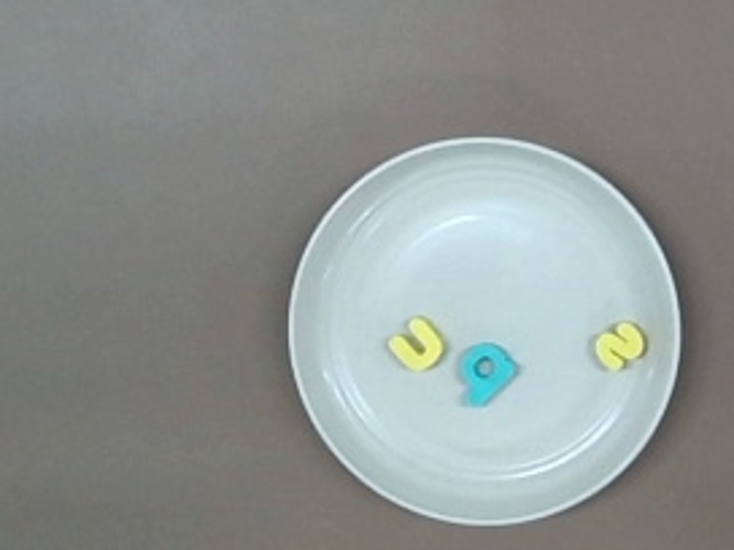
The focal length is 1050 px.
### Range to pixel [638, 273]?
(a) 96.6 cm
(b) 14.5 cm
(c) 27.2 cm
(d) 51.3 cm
(d)

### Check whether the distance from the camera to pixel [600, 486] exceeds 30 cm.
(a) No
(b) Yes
(b)

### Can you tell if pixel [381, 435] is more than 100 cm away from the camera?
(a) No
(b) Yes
(a)

